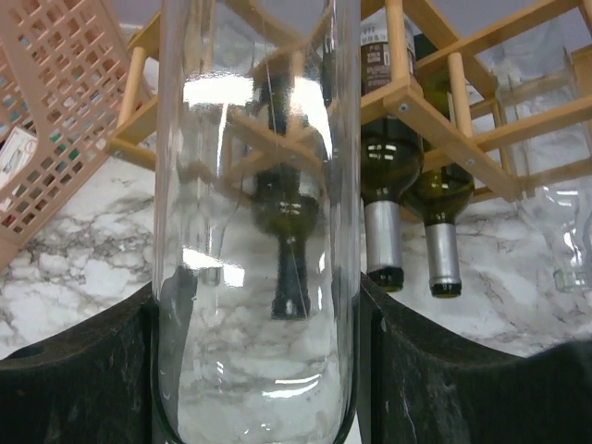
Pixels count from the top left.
hey which is further back, the wine bottle @ (260,185) or the white card @ (5,171)
Answer:
the white card
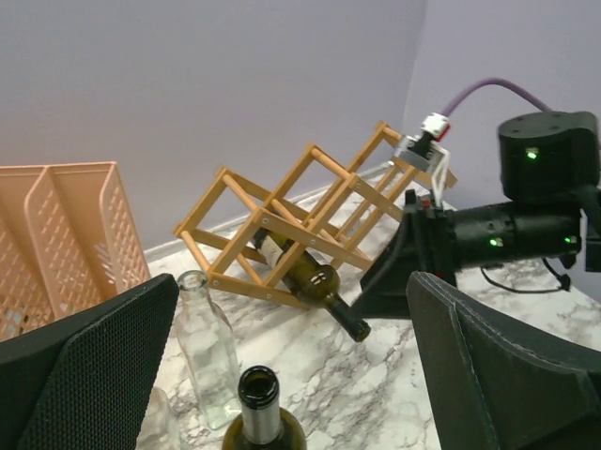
hey which is further back, the dark green wine bottle @ (308,276) or the surface at (524,163)
Answer:
the dark green wine bottle @ (308,276)
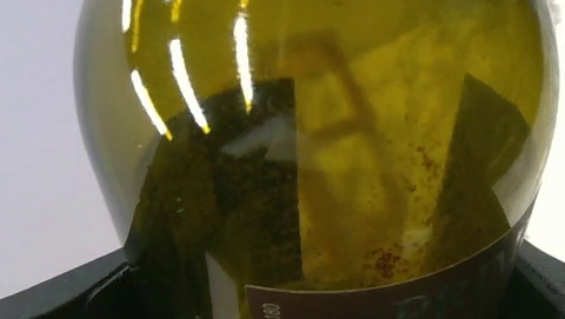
hey which is further back, the surface at (372,168) or the surface at (0,308)
Answer:
the surface at (0,308)
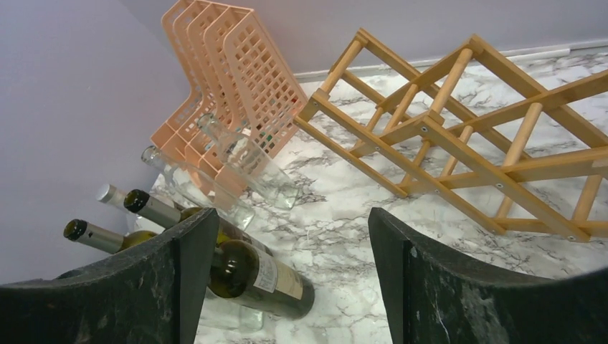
hey which is further back, the surface at (415,166) or the wine rack @ (429,130)
Answer:
the surface at (415,166)
